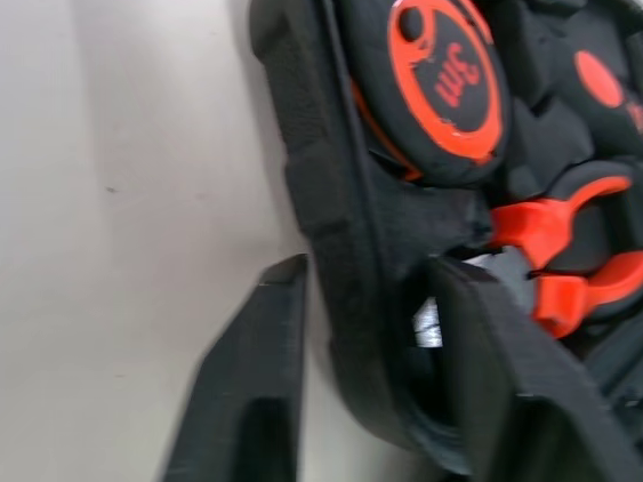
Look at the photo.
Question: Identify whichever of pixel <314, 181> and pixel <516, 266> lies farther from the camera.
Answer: It would be pixel <516, 266>.

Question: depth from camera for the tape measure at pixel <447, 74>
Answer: The depth is 0.120m.

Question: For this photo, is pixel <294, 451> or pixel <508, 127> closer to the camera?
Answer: Pixel <294, 451> is closer.

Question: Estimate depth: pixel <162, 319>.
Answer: It's roughly 0.094m from the lens.

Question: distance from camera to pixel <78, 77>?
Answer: 0.094m or so.

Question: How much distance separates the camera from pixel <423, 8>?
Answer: Estimated at 0.111m.

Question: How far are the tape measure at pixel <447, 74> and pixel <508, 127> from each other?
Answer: I'd say 0.026m.

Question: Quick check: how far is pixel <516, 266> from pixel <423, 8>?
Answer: Looks like 0.071m.

